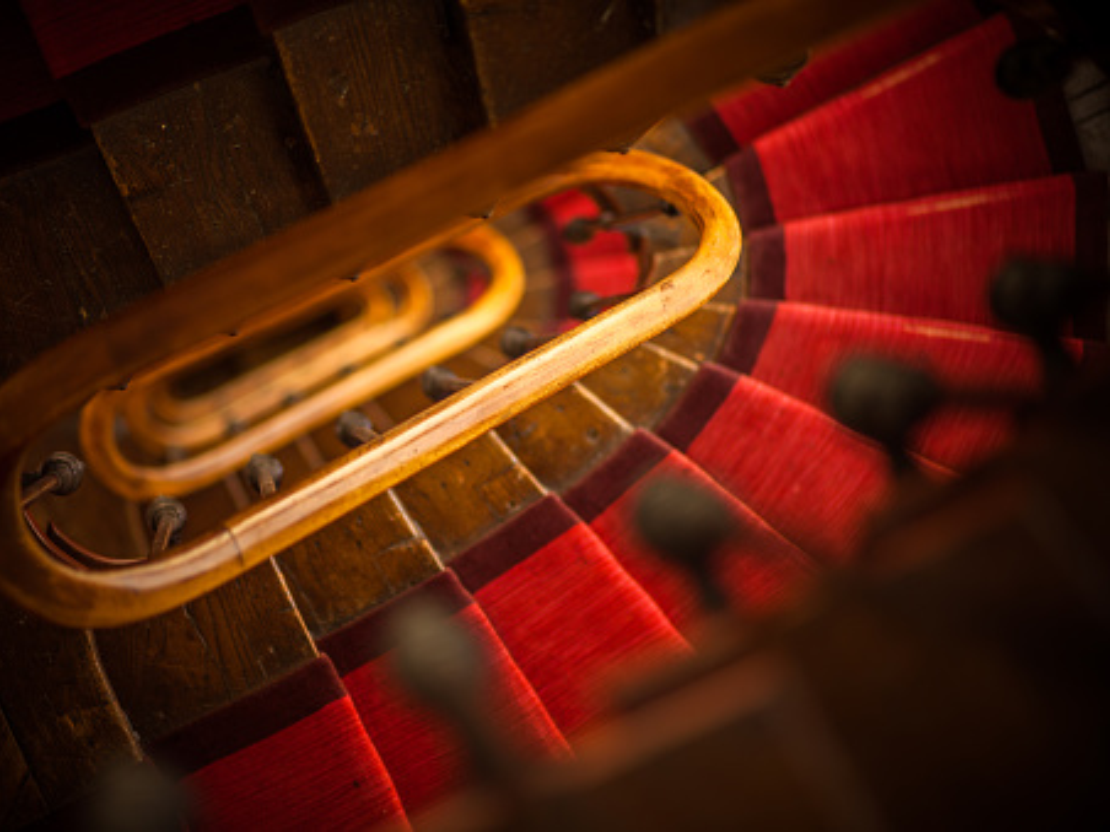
**Please tell me the depth of the carpeted step at pixel (890, 339) as seen from the camera.
A. 1.07 m B. 1.62 m**
B

**how far is the carpeted step at pixel (890, 339) from the wooden stair tread at pixel (357, 565) in real life
A. 1.27 m B. 2.22 m C. 3.88 m**
A

**At what distance from the camera does the wooden stair tread at pixel (357, 565) appear?
A. 0.79 m B. 1.46 m**
B

